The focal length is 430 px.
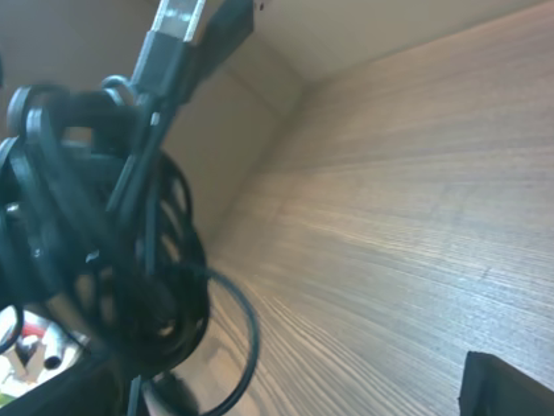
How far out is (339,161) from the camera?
2.420 ft

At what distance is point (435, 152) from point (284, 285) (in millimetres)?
293

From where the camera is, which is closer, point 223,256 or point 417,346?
point 417,346

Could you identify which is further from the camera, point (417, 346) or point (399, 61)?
point (399, 61)

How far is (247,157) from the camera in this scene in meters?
1.057

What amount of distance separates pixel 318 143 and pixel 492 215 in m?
0.473

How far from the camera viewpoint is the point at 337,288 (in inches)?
21.63

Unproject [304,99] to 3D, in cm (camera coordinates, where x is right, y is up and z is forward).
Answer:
(6.8, 26.7, 106.1)

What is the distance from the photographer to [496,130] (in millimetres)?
481

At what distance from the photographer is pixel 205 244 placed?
3.388ft

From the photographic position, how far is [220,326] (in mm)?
742

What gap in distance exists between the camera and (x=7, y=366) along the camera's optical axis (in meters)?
2.145

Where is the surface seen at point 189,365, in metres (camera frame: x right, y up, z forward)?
(-0.153, -0.275, 0.752)

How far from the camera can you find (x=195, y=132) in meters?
1.005

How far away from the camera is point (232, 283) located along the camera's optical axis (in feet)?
2.613

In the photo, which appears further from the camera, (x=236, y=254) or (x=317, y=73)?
(x=317, y=73)

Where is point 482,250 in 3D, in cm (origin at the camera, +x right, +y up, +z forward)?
(20.0, -4.1, 40.6)

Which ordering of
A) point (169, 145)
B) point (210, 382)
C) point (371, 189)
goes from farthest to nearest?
1. point (169, 145)
2. point (210, 382)
3. point (371, 189)

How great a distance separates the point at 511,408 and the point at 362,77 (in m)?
0.855

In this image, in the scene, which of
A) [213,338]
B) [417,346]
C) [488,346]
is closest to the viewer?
[488,346]

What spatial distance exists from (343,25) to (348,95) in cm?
13.2

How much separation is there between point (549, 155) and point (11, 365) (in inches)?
96.78

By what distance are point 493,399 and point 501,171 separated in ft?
1.370
